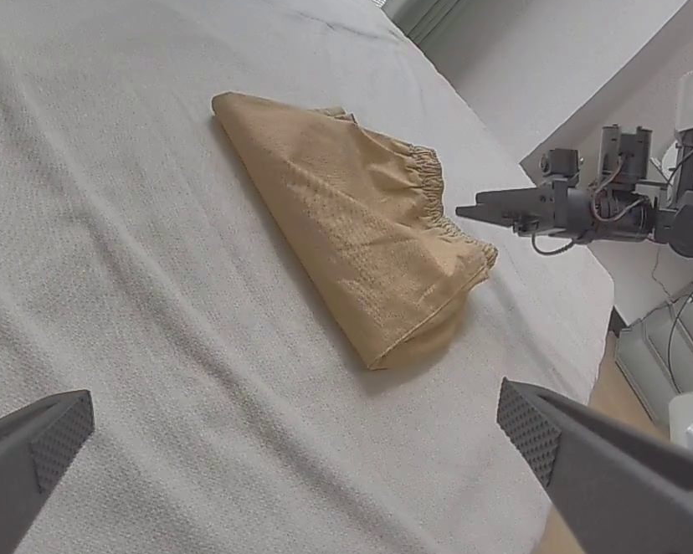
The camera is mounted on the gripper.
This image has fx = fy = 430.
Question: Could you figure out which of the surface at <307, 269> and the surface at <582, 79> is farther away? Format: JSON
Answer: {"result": "surface at <582, 79>"}

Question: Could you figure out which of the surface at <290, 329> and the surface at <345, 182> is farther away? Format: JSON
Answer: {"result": "surface at <345, 182>"}

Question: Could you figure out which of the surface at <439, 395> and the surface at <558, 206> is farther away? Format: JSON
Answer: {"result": "surface at <558, 206>"}

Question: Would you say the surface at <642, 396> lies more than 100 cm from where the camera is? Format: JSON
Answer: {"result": true}

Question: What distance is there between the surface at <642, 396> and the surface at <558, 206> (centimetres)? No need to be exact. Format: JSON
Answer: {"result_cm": 231}

